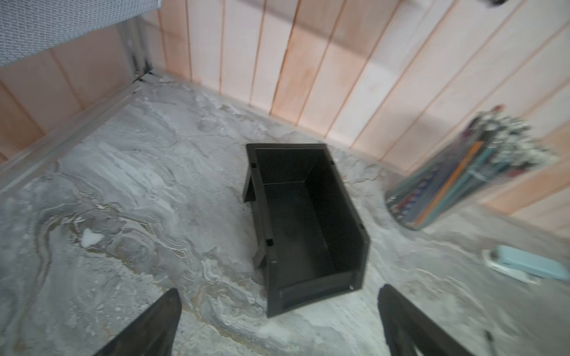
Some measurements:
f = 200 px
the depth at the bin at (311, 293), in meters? The camera is 0.220 meters from the bin at (311, 293).
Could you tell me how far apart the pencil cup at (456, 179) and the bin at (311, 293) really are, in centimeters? Somewhere around 24.1 centimeters.
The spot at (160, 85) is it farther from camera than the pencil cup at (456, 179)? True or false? true
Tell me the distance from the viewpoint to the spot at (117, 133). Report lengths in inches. Roughly 12.0 inches from the viewpoint.
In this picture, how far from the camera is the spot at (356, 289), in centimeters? Maybe 23.8 centimeters.
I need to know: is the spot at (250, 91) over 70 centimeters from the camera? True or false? false
